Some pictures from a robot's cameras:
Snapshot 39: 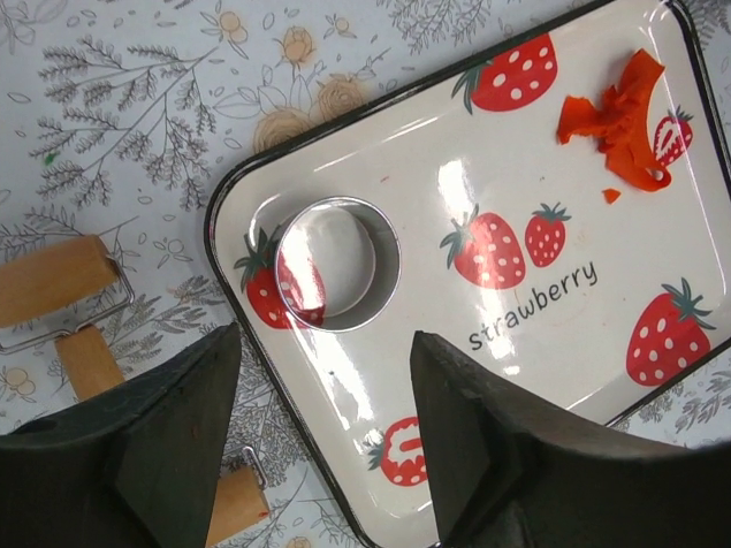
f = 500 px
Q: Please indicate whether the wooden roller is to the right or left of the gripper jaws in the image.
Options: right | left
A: left
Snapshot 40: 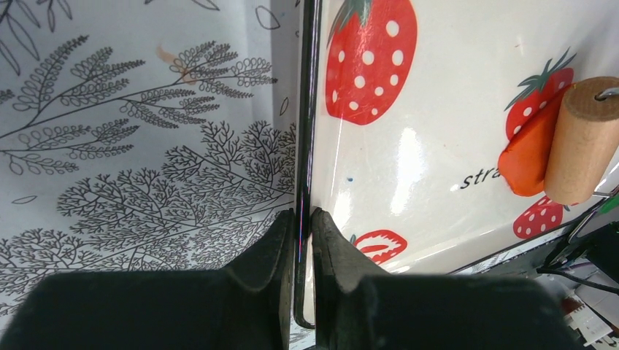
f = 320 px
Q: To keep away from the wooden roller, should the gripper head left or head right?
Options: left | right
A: left
